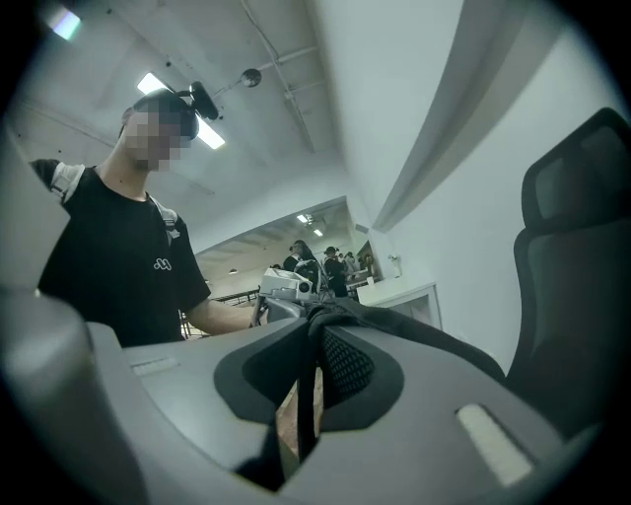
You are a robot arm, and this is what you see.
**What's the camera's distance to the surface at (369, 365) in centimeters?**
Around 5.5 cm.

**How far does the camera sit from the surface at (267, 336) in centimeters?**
Around 7.3 cm.

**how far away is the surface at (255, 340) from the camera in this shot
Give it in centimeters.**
Around 6.7 cm.

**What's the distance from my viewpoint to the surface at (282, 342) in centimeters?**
Around 7.5 cm.

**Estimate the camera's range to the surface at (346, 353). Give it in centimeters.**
Around 7.2 cm.

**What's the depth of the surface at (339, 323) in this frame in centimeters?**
Around 9.6 cm.

